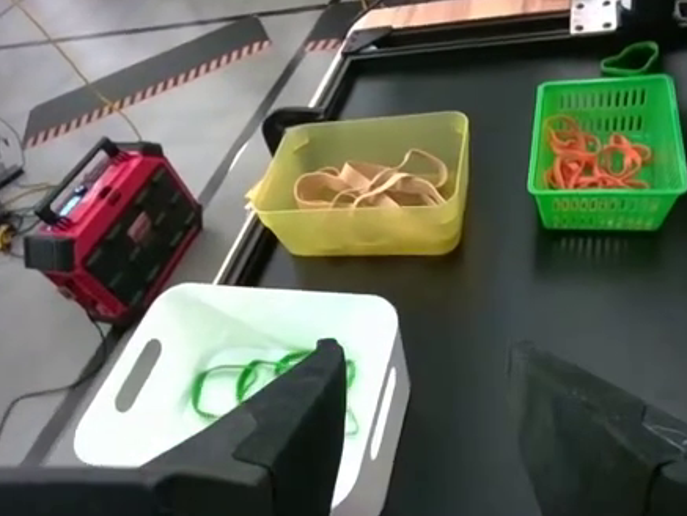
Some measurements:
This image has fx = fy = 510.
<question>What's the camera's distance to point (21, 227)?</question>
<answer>about 240 centimeters</answer>
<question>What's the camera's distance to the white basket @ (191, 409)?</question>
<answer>about 41 centimeters</answer>
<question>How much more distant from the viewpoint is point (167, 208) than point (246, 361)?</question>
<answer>about 139 centimeters</answer>
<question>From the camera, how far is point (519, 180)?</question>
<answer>about 48 centimeters</answer>
